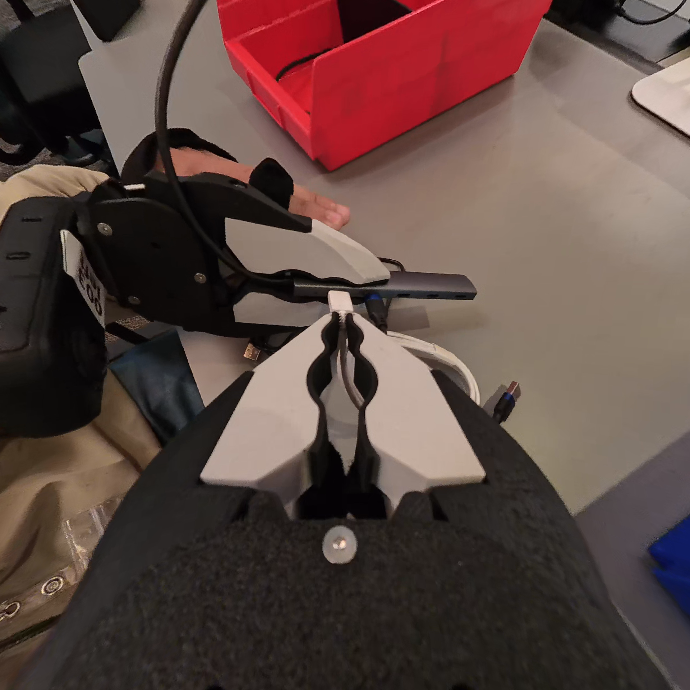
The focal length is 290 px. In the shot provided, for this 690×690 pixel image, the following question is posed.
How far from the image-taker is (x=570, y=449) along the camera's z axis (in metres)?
0.200

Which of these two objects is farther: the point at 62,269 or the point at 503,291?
the point at 503,291

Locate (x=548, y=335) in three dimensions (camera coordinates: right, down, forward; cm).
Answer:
(16.3, -0.8, 23.1)

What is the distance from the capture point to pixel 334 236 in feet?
0.490

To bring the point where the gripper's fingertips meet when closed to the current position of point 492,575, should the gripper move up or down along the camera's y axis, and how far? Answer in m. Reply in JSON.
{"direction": "down", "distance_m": 0.052}

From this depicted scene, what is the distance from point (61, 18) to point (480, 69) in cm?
139.0

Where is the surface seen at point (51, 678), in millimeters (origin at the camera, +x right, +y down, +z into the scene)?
(-40, 45, 40)

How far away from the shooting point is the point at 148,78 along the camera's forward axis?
41.5 centimetres

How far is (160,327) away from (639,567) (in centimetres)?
108.7

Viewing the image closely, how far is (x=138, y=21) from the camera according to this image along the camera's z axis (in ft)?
1.601

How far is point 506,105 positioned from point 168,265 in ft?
1.328

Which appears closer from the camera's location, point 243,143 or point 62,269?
point 62,269

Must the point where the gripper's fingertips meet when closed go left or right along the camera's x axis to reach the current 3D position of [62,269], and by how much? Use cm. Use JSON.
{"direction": "left", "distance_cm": 10.3}

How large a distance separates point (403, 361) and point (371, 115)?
0.292m

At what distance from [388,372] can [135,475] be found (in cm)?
27.5

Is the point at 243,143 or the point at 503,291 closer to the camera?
the point at 503,291

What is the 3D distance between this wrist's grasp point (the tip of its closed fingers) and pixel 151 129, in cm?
42.3

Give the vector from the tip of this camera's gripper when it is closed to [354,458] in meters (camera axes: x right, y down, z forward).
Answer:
(0.008, 0.098, 0.058)

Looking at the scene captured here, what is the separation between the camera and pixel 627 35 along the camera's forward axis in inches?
14.00

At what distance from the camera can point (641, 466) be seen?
0.193 meters

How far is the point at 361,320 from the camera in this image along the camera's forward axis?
0.123 m

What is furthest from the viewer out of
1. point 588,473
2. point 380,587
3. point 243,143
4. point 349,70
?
point 243,143

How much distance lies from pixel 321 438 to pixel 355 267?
0.108 meters

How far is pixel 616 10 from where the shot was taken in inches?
13.91

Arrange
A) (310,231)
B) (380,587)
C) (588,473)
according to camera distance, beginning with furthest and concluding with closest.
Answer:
(588,473)
(310,231)
(380,587)

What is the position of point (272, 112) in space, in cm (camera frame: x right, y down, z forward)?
(-7.8, -25.2, 31.3)

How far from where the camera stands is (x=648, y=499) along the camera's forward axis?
0.610 feet
